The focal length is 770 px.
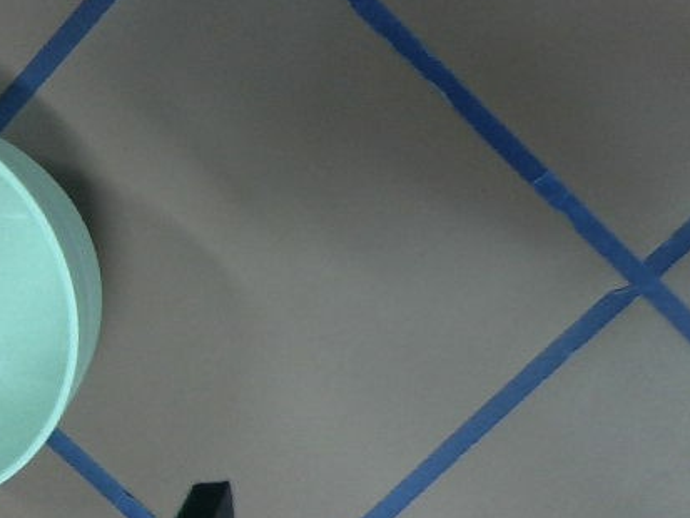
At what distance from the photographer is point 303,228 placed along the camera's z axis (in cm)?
31.9

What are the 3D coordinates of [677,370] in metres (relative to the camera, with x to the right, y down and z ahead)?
(0.134, 0.045, 0.307)

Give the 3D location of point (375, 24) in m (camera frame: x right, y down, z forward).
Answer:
(0.011, -0.091, 0.294)

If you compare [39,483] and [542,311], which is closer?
[542,311]

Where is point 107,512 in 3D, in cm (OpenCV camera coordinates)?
(-10.3, 11.0, 35.5)

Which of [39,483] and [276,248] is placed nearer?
[276,248]

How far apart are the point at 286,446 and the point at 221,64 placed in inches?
6.41

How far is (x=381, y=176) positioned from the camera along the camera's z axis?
310 millimetres

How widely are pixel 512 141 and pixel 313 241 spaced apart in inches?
3.55

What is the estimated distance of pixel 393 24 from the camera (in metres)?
0.29

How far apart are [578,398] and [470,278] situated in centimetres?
6.7

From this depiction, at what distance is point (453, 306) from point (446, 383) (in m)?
0.03

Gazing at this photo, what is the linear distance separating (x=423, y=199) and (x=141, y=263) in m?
0.12

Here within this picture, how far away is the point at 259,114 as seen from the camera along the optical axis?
312 mm

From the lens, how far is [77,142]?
325mm

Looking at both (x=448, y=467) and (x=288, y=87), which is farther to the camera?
(x=448, y=467)

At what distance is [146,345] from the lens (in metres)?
0.34

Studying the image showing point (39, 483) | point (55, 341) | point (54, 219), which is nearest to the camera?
point (54, 219)

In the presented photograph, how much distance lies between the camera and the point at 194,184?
1.057 feet

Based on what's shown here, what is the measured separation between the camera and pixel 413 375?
32.6 centimetres

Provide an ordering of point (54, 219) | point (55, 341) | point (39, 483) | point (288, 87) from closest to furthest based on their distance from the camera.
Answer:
point (54, 219) < point (288, 87) < point (55, 341) < point (39, 483)

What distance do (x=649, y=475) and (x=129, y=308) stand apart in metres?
0.23

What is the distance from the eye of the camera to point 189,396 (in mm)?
341
